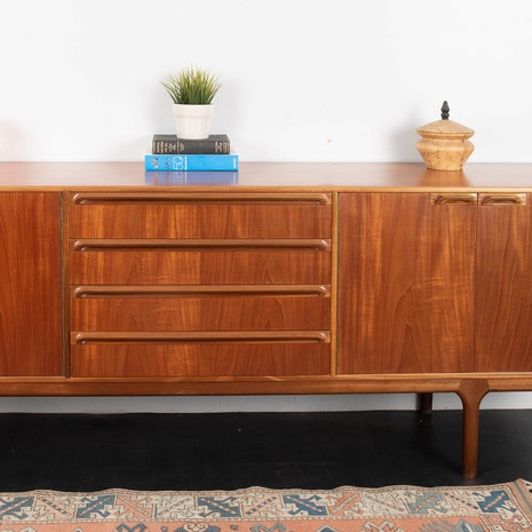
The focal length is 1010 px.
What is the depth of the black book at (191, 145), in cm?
308.0
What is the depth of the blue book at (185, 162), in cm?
306.4
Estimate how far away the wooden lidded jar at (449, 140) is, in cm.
307.2
